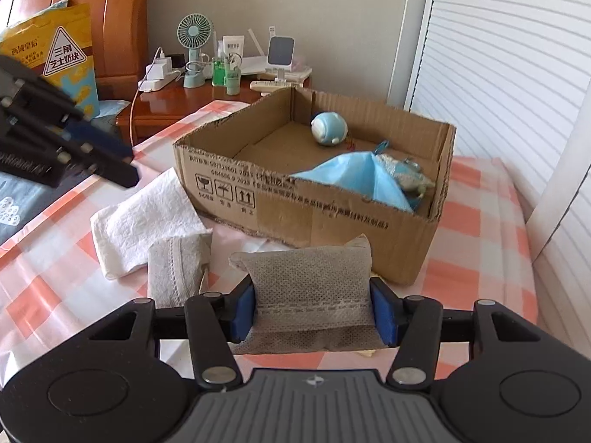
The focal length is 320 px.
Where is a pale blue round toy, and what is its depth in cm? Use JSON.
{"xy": [329, 128], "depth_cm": 41.2}
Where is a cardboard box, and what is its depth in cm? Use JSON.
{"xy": [235, 163], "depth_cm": 26.5}
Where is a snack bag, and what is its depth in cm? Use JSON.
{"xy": [65, 52], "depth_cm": 51.6}
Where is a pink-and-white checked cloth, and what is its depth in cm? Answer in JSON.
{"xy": [58, 259], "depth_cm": 24.9}
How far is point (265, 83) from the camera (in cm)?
77.4
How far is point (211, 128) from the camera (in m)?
0.330
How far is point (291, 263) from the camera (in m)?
0.140
